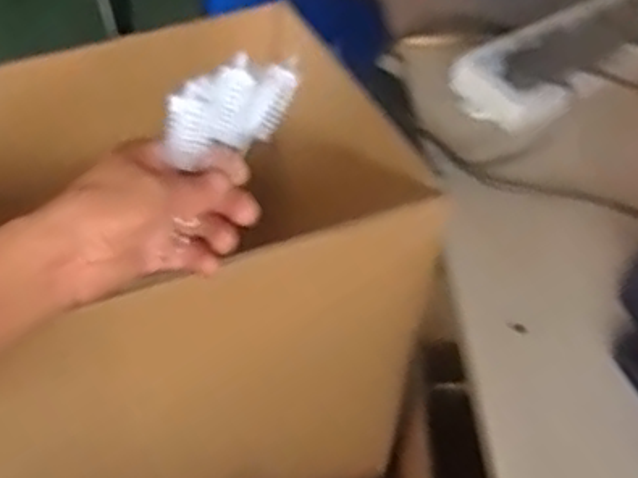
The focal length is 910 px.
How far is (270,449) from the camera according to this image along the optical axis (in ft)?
2.64

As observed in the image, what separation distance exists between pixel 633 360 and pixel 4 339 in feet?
1.30

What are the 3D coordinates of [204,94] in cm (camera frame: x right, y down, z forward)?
(-7.2, -8.8, 56.6)

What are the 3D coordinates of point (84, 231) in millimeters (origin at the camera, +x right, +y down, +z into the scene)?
(-133, -4, 505)

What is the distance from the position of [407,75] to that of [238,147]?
31.4cm

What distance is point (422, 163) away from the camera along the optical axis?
757mm

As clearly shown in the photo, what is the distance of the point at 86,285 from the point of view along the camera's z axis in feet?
1.70

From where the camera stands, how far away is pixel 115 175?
0.53m

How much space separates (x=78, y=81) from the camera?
32.80 inches

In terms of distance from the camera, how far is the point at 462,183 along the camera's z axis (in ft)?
2.43

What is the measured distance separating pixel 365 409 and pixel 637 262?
260mm

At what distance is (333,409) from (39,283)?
0.37 meters

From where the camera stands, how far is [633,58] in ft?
2.72

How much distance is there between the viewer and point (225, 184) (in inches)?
22.52

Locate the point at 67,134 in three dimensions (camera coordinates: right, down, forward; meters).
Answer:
(-0.244, -0.100, 0.861)

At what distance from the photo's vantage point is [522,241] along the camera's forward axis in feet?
2.27
